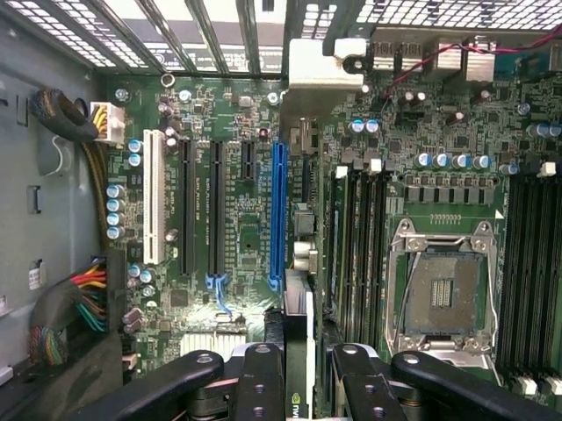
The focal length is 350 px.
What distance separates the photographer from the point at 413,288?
0.783 feet

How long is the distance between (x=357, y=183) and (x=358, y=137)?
1.23 inches

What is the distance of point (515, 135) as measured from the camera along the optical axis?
23.5cm

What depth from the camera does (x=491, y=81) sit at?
0.667 feet

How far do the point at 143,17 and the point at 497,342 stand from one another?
295mm

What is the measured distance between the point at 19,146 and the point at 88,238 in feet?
0.244

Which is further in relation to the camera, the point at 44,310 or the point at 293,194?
the point at 293,194

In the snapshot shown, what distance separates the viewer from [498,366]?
0.802ft

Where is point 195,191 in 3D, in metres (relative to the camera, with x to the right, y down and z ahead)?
(-0.057, -0.015, 0.232)

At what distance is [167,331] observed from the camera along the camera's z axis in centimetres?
23.8

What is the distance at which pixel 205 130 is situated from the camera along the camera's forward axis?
0.755 feet

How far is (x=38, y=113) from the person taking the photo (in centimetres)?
16.4

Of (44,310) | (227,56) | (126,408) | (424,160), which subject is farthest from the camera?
(424,160)

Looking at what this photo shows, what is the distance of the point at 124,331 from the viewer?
0.237 m

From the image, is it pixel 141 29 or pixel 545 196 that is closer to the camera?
pixel 141 29

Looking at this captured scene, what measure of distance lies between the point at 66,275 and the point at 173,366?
5.65 inches

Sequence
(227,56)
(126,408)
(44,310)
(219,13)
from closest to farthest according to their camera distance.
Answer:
(126,408)
(219,13)
(44,310)
(227,56)

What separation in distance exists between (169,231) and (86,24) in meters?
0.122

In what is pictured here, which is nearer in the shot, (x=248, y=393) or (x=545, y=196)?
(x=248, y=393)

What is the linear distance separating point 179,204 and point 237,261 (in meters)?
0.055

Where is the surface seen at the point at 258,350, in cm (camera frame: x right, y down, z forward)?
(-0.7, 4.2, 10.7)

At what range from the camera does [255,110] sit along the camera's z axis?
230mm

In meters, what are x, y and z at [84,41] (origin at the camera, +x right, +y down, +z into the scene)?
(-0.100, -0.089, 0.175)
